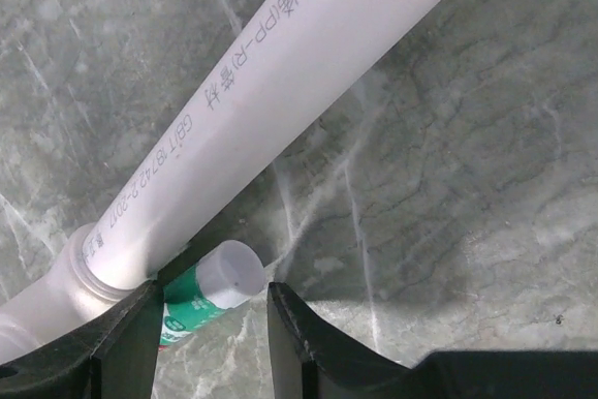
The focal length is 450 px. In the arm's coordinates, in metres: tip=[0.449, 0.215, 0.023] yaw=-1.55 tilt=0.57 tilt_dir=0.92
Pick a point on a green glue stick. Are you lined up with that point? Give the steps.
Green glue stick: pixel (223, 279)
Where the gripper would land: (216, 289)
Gap right in the picture ~ 0.006 m
Gap up in the picture ~ 0.011 m
Picture right, in the arm's axes = (cos(yaw), sin(yaw)) = (cos(-1.55), sin(-1.55)) = (0.021, -1.000)
Picture up, in the arm's axes = (-sin(yaw), cos(yaw)) = (1.000, 0.021)
Move = gap right * picture right + gap up * picture up = 0.006 * (0.021, -1.000) + 0.011 * (1.000, 0.021) = (0.011, -0.006) m
New position = tip + move = (0.449, 0.215) + (0.011, -0.006) = (0.460, 0.209) m
Distance to move = sqrt(0.011**2 + (-0.006)**2) = 0.013 m
Lined up (within 0.02 m)? 0.013 < 0.02, so yes
